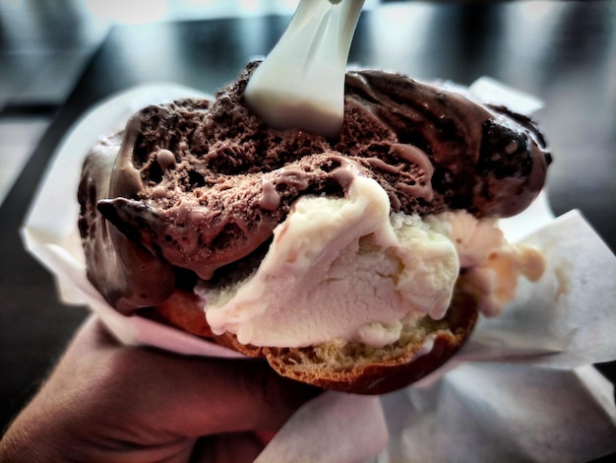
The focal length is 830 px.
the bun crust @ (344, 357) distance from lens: 0.201 m
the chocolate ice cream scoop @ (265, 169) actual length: 0.111 m
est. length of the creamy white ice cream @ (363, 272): 0.077 m
